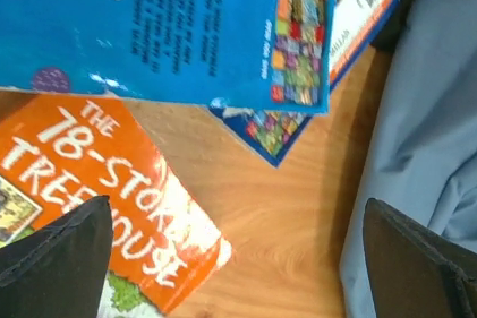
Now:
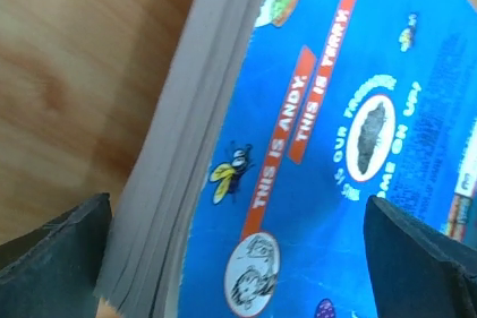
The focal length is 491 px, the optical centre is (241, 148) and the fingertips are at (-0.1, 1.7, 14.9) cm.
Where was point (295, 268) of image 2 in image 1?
out of view
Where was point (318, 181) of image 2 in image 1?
out of view
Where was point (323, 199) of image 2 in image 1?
out of view
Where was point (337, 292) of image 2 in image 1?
[70, 64]
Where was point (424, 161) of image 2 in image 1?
out of view
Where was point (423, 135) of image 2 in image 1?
out of view
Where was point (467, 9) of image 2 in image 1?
out of view
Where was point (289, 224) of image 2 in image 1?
out of view
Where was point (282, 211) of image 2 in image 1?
out of view
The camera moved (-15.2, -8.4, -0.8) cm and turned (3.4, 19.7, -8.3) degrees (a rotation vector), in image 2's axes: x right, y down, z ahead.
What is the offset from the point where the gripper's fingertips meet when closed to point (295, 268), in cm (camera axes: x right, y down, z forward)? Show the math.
Match in image 1: out of view, so can't triangulate
Depth by eye ≈ 14.4 cm
Right of the camera = (x − centre x) × depth ÷ focal length = (295 − 241) × 14.4 ÷ 491 = 1.6 cm
Down from the camera = (y − centre y) × depth ÷ focal length = (268 − 148) × 14.4 ÷ 491 = 3.5 cm
From the fingertips = (right, down, depth) − fingertips = (1.6, 3.5, 14.4) − (-0.1, 1.7, 14.9) = (1.7, 1.8, -0.5) cm
Would closing now pinch that exact spot? yes
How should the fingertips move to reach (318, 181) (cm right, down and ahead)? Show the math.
Match in image 1: out of view, so can't triangulate
Depth by eye ≈ 14.4 cm
Right of the camera = (x − centre x) × depth ÷ focal length = (318 − 241) × 14.4 ÷ 491 = 2.3 cm
Down from the camera = (y − centre y) × depth ÷ focal length = (181 − 148) × 14.4 ÷ 491 = 1.0 cm
From the fingertips = (right, down, depth) − fingertips = (2.3, 1.0, 14.4) − (-0.1, 1.7, 14.9) = (2.4, -0.7, -0.5) cm
Would closing now pinch that exact spot? maybe
